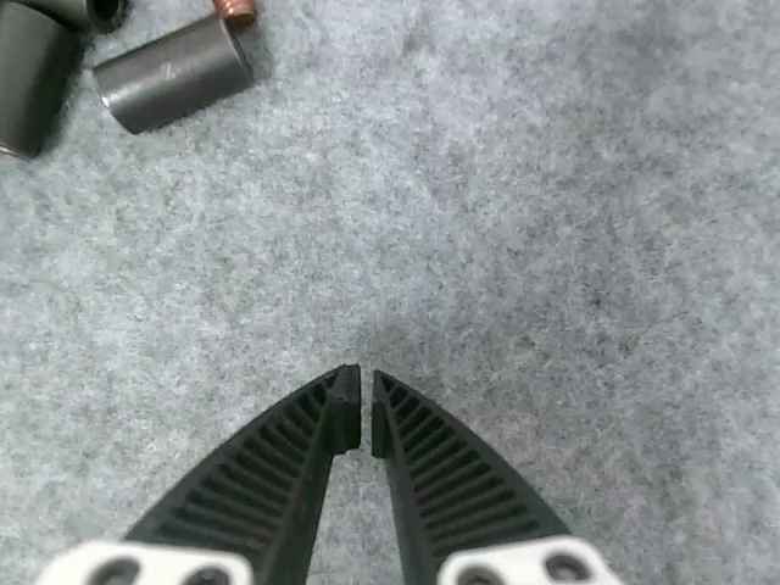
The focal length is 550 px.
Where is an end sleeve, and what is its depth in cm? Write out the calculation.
Position in the image: (173, 72)
Endpoints: (106, 106), (239, 46)
Size in the image = √((239 - 106)² + (106 - 46)²) = 146 px
Actual size ≈ 3.5 cm
Depth = focal length · actual size / size in the image = 550 · 3.5 / 146 = 13.2 cm
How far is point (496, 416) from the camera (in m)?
0.14
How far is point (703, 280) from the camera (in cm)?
13.7
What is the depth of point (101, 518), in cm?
13.6
